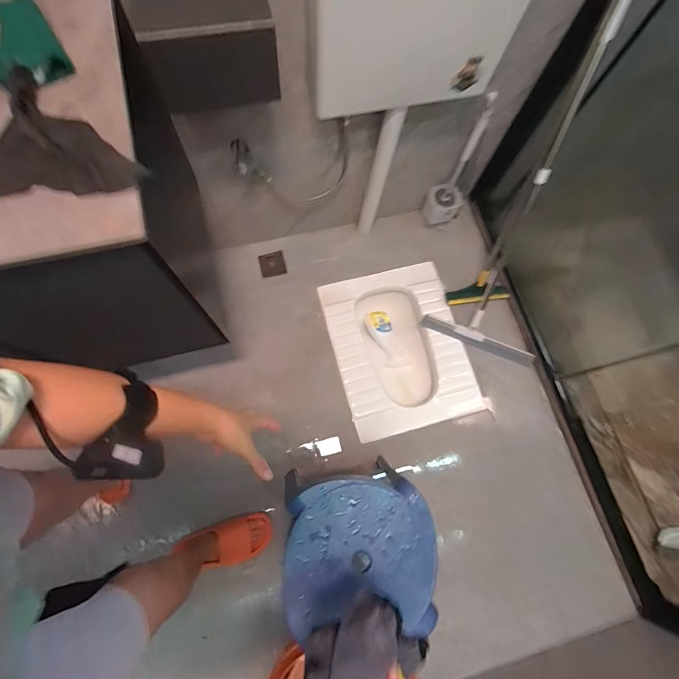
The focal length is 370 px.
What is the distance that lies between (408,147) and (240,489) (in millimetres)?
1207

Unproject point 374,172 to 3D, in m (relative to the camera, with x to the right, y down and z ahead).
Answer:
(0.105, -0.505, 1.112)

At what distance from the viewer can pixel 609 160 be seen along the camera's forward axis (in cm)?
118.1

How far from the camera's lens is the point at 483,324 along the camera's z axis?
1.240 metres

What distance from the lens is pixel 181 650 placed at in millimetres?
981

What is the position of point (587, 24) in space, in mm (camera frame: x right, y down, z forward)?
(572, -726, 845)

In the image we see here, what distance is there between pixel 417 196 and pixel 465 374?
2.137 feet

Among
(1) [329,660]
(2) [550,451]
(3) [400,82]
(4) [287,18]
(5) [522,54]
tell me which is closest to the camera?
(1) [329,660]

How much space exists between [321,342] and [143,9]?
2.981ft

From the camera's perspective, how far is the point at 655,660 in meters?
0.791

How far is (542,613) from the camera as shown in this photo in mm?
1009

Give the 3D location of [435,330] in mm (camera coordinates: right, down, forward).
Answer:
(330, -31, 1265)

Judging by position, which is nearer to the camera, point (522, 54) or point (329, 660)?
point (329, 660)

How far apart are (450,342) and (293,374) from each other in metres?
0.551

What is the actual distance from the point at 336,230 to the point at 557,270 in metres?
0.828

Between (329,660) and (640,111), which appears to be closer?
(329,660)

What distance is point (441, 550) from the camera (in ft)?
3.783

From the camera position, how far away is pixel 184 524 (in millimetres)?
1137

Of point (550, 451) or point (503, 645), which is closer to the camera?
point (503, 645)

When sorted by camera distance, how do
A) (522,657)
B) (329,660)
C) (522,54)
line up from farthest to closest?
(522,657)
(522,54)
(329,660)

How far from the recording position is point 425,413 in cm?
119.0

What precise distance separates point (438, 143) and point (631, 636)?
53.85 inches

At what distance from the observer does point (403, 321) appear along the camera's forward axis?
4.369 feet
